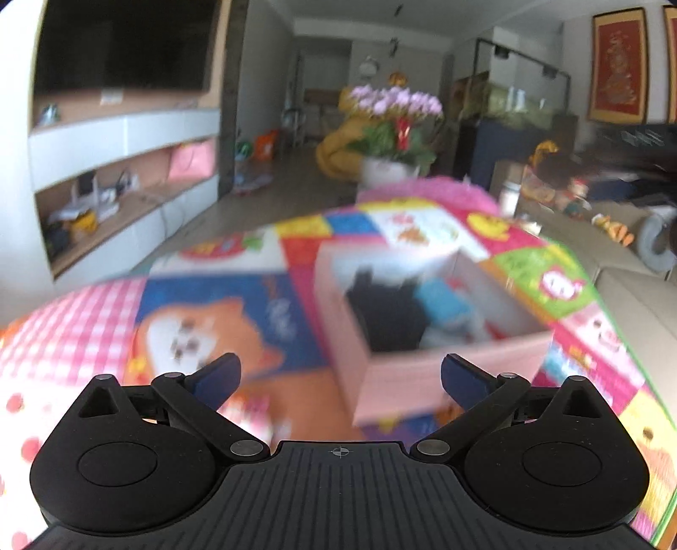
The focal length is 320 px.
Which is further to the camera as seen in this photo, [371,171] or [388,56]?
[388,56]

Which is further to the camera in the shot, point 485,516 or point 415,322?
point 415,322

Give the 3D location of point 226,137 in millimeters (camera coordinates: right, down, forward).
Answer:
(-914, -1146, 2273)

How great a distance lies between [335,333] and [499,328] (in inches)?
7.37

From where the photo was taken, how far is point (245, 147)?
264.3cm

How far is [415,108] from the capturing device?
1.113m

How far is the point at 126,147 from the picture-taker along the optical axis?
1108mm

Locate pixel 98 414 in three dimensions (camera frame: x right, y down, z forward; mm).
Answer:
(-71, 40, 67)

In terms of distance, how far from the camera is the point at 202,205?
2.009 m

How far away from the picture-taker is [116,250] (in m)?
1.152

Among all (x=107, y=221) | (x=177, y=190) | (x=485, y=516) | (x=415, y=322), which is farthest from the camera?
(x=177, y=190)

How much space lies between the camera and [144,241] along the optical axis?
1360 mm

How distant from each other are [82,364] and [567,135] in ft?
9.981

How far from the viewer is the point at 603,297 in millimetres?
943

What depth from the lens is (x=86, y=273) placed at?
0.962 m

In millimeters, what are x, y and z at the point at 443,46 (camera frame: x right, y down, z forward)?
(1758, -3931, 4082)

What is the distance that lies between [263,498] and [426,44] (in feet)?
19.378

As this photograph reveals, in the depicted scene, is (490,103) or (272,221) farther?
(490,103)

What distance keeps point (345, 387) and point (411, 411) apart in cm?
5.9

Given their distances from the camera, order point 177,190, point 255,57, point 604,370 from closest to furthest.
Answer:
1. point 604,370
2. point 177,190
3. point 255,57

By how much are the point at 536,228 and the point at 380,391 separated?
2.819ft

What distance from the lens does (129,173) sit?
1.503 m

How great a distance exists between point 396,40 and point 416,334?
509.9 centimetres
